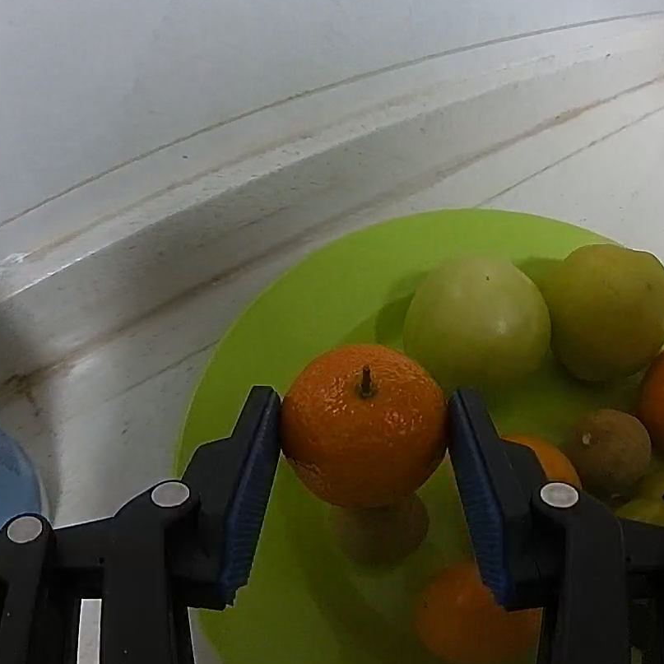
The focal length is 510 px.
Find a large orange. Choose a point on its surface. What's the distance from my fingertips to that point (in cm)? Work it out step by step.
Where the fingertips would meet: at (362, 402), depth ≈ 13.1 cm
Large orange: at (362, 434), depth ≈ 10.1 cm
Ahead = object depth - fingertip depth = 10.1 - 13.1 = -3.0 cm
Right of the fingertips ≈ 0.0 cm
Down from the fingertips ≈ -0.1 cm
Straight-line distance = √(ahead² + right² + down²) = √((-3.0)² + 0.0² + (-0.1)²) = 3.0 cm
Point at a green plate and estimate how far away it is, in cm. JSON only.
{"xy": [317, 639], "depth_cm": 11.3}
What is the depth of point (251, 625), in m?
0.112
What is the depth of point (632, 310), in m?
0.151
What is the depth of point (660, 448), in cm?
14.6
